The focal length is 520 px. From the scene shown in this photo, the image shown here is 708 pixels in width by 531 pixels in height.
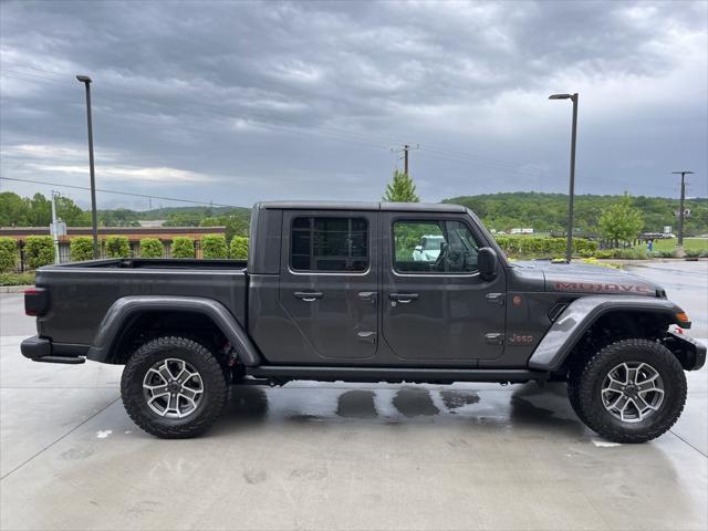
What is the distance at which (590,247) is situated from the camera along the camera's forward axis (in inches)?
1286

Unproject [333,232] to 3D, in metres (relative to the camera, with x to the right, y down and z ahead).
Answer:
(-0.16, -0.26, 4.16)

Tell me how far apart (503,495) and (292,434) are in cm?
175

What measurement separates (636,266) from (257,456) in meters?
27.4

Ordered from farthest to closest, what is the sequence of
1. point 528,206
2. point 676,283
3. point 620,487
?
1. point 528,206
2. point 676,283
3. point 620,487

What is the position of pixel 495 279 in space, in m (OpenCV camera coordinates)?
(1.10, 0.11, 4.05)

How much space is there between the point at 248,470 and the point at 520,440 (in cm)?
212

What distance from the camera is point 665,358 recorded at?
399cm

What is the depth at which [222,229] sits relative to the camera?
122ft

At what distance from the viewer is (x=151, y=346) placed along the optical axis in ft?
13.5

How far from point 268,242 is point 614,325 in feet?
9.58

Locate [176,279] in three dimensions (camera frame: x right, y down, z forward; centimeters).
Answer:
(-139, 11, 410)

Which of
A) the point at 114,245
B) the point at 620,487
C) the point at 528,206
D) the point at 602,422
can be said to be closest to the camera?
the point at 620,487

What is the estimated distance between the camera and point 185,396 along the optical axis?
4.15 metres

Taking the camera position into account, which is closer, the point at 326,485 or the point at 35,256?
the point at 326,485

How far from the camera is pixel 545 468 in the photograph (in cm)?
365

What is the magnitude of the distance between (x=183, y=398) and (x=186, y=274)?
40.1 inches

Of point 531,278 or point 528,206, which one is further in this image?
point 528,206

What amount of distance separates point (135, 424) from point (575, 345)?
3709 mm

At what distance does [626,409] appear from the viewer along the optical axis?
4.14m

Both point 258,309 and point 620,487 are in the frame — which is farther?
point 258,309

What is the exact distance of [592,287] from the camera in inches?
161

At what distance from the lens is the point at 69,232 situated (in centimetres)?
3788
